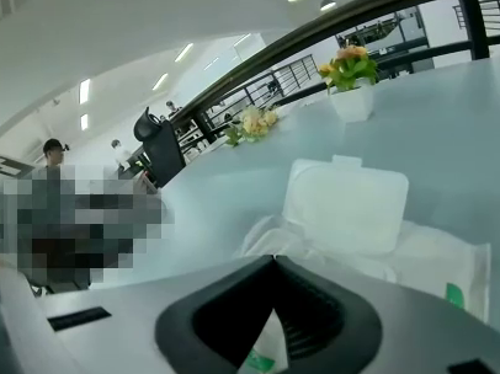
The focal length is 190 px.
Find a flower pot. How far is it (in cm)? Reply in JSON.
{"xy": [352, 103], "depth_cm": 32.4}
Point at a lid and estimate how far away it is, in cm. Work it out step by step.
Location: (346, 207)
Edges: (335, 251), (353, 158)
Span in the image = sqrt((353 - 335)^2 + (251 - 158)^2) = 95 px
Real span: about 6.8 cm
Depth = focal length * real span / span in the image = 190 * 6.8 / 95 = 13.6 cm
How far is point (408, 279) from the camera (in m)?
0.085
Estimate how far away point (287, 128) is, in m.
0.521
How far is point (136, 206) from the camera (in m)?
0.143
